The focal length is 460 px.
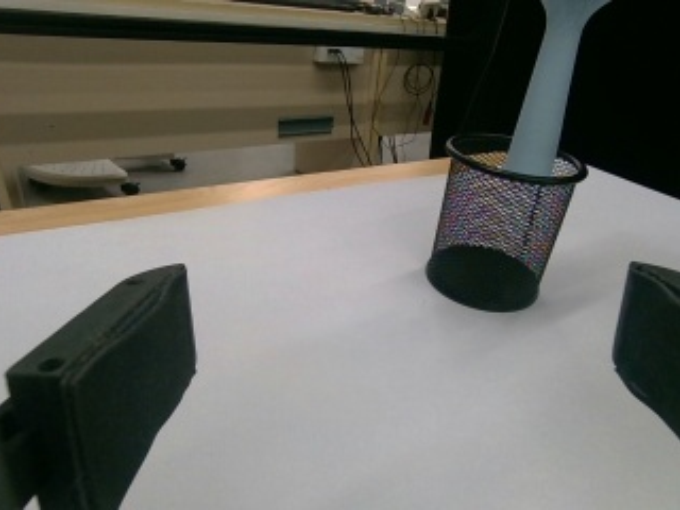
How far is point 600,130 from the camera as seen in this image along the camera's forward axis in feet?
3.26

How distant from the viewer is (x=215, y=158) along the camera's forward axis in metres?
2.30

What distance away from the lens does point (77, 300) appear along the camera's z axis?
28.4cm

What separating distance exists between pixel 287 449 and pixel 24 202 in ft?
6.24

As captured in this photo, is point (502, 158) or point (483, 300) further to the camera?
point (502, 158)

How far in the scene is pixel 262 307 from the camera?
29.5cm

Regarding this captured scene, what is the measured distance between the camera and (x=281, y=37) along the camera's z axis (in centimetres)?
109.5

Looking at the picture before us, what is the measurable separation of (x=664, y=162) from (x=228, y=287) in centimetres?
94.7

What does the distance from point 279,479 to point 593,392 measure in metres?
0.18

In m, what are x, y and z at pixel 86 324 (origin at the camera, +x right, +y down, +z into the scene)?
(-0.038, 0.010, 0.069)

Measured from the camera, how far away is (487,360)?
26.7 centimetres

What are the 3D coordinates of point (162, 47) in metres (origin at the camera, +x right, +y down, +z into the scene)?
(-0.478, -0.559, 1.254)

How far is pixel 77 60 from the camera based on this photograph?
1176mm

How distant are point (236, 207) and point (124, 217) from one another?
101 mm

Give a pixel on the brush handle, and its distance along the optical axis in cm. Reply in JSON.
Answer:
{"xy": [549, 88], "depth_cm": 28.3}

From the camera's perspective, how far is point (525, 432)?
22.2 centimetres

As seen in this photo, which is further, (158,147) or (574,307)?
(158,147)

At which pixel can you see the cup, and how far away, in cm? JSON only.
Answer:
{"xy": [504, 222], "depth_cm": 27.9}

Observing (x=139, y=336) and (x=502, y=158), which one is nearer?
(x=139, y=336)
